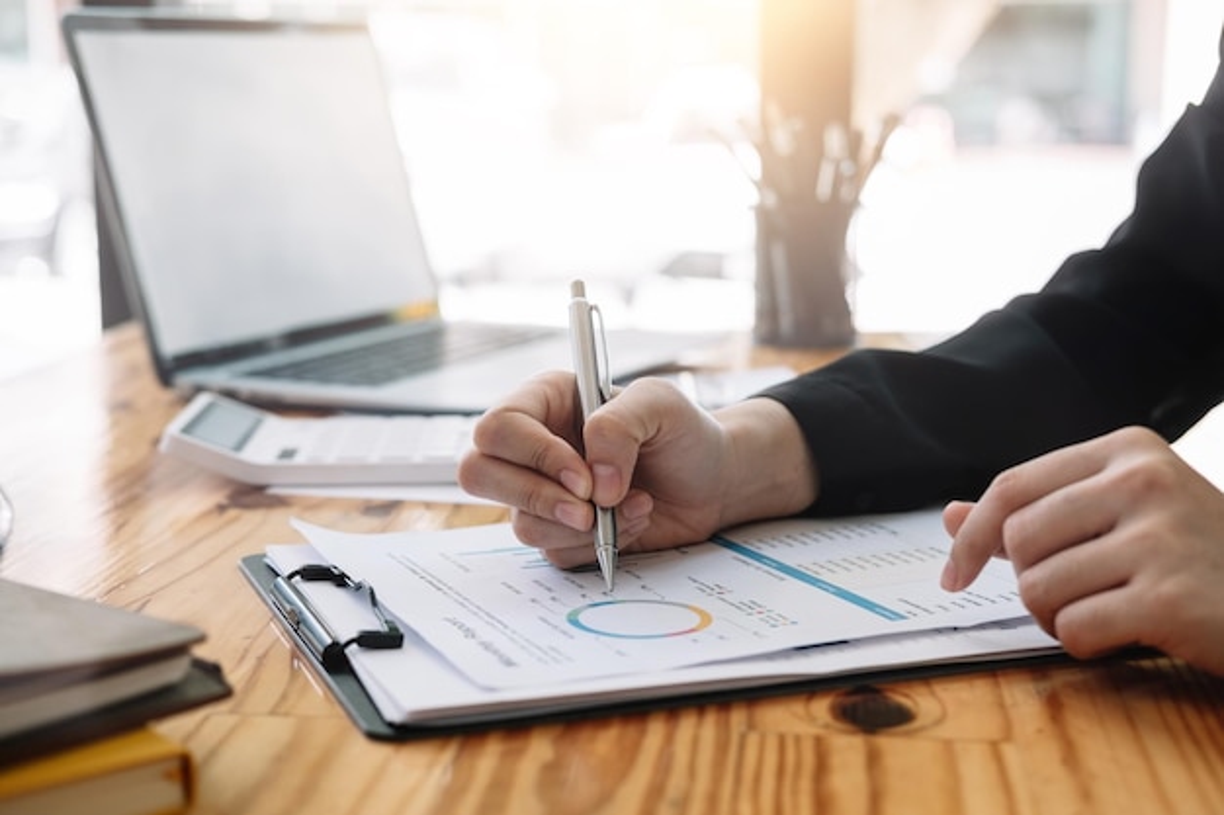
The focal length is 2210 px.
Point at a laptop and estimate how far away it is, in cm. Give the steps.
Pixel: (286, 221)
Opposite edges: (63, 22), (491, 403)
Size in pixels = √((491 − 63)² + (403 − 22)²) = 573 px
Physical size ≈ 34.8 cm
Distance from the camera = focal length × physical size ÷ size in pixels = 2210 × 34.8 ÷ 573 = 134.2 cm
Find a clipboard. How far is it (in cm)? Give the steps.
Pixel: (409, 731)
Opposite edges: (315, 673), (1072, 661)
Size in pixels = √((1072 − 315)² + (673 − 661)²) = 757 px
Physical size ≈ 26.7 cm
Distance from the camera = focal length × physical size ÷ size in pixels = 2210 × 26.7 ÷ 757 = 77.9 cm
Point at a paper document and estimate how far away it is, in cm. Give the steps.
Pixel: (472, 704)
Opposite edges: (354, 663), (1058, 651)
Size in pixels = √((1058 − 354)² + (663 − 651)²) = 704 px
Physical size ≈ 24.8 cm
Distance from the camera = focal length × physical size ÷ size in pixels = 2210 × 24.8 ÷ 704 = 77.9 cm
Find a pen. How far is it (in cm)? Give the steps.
Pixel: (593, 401)
Opposite edges: (577, 280), (609, 589)
Size in pixels = √((609 − 577)² + (589 − 280)²) = 311 px
Physical size ≈ 12.7 cm
Distance from the camera = focal length × physical size ÷ size in pixels = 2210 × 12.7 ÷ 311 = 90.2 cm
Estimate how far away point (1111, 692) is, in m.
0.783
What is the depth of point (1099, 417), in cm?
102.2
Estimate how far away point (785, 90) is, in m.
1.607
